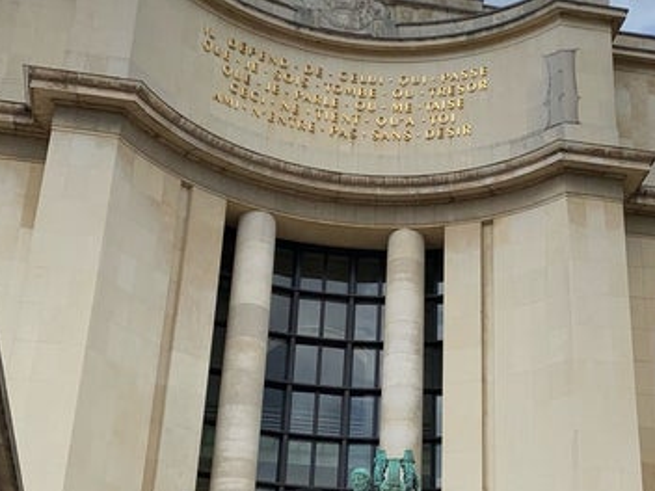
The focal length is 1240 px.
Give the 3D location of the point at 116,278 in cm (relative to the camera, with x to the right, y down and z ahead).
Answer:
(-413, 64, 2470)

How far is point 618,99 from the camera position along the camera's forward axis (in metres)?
30.4

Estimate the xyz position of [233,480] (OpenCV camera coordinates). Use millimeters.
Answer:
(-1844, 4643, 24617)

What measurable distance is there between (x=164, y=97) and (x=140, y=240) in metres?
3.86

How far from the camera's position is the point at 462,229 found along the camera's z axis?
28233 mm

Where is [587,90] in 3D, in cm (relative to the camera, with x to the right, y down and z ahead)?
(608, -365, 2862)

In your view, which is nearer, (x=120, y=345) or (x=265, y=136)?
(x=120, y=345)

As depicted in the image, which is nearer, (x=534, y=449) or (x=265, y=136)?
(x=534, y=449)

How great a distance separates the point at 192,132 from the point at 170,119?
0.56 meters

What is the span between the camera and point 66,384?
905 inches

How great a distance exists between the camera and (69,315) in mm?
23739

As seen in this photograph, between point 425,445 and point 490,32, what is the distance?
10.4 metres

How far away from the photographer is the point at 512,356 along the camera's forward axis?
2577 cm

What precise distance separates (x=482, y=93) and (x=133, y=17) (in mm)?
8442

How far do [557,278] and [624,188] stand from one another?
3.09 meters

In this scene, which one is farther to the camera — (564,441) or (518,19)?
(518,19)

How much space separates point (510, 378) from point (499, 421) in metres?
0.93

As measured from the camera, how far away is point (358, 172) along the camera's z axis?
2913 cm

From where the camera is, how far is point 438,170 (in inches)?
1146

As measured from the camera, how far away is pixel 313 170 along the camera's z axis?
2811 centimetres

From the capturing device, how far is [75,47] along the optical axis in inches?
1069
